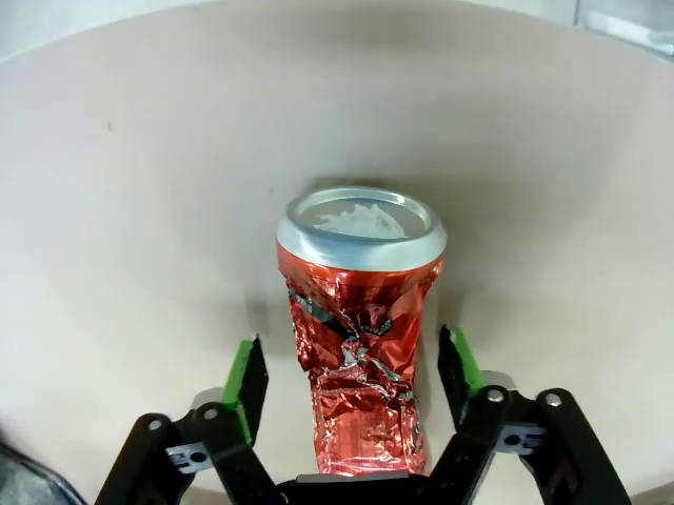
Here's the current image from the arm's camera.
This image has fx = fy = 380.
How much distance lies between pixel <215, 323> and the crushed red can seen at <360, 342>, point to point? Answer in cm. Around 6.6 cm, point to point.
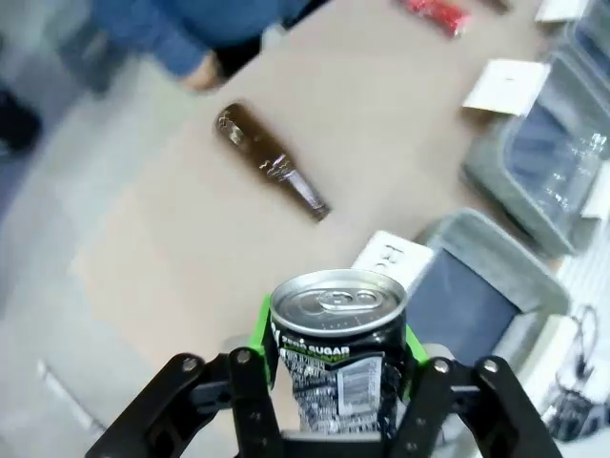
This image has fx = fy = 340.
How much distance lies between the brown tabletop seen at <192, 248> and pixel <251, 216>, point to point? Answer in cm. Around 8.4 cm, point to point.
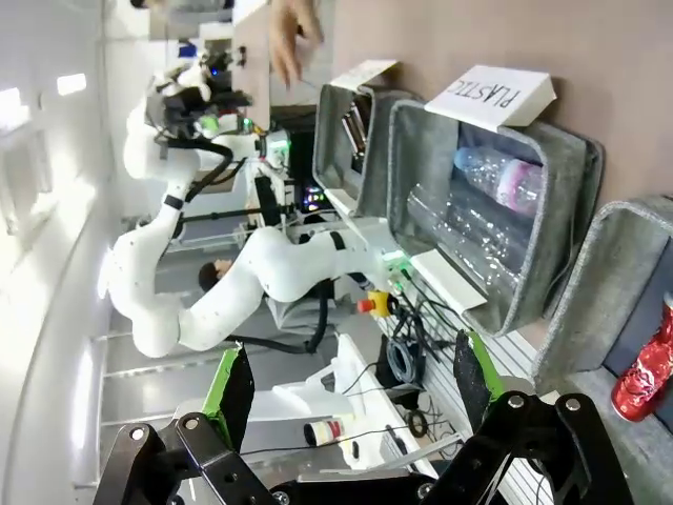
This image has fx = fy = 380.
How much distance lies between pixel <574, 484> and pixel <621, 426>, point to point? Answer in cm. Around 27.7 cm, point to point.
